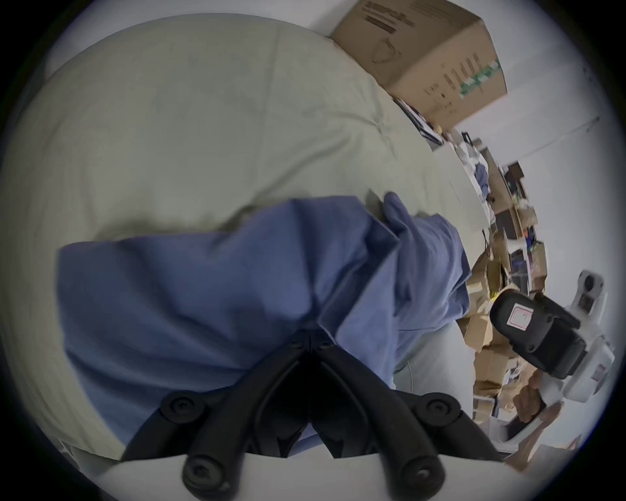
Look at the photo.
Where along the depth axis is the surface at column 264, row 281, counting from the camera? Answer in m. The depth is 0.111 m.
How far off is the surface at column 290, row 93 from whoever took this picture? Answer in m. The camera is 0.184 m from the surface at column 290, row 93.
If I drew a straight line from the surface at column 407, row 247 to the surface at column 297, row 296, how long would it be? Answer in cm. Looks like 11.1 cm.
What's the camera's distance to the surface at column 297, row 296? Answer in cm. Somewhere near 11.7 cm.
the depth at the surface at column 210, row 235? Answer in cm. It's roughly 10.5 cm from the lens.
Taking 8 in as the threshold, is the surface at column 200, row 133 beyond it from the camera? No
